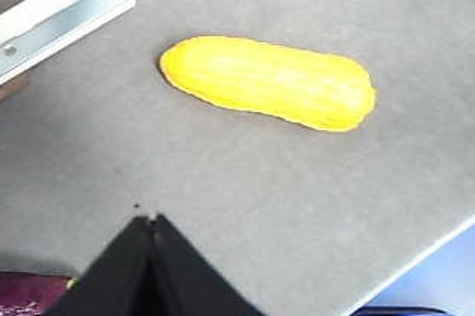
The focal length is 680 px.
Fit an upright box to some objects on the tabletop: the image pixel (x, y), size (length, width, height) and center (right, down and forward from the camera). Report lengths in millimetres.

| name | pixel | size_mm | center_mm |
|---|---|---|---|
| yellow corn cob | [330, 92] | [132, 44, 41] | [16, -47, 449] |

